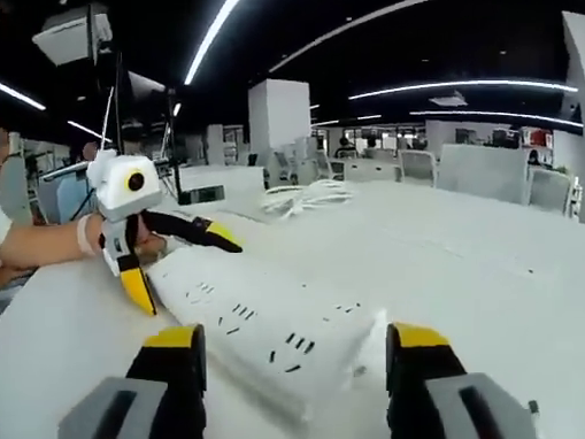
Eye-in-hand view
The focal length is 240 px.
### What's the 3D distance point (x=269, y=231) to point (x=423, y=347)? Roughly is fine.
332 millimeters

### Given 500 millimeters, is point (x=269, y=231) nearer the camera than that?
Yes

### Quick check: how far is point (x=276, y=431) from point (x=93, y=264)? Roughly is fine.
341 millimeters

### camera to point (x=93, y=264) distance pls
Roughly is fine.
265 millimeters

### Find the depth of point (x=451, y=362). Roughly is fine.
63 millimeters

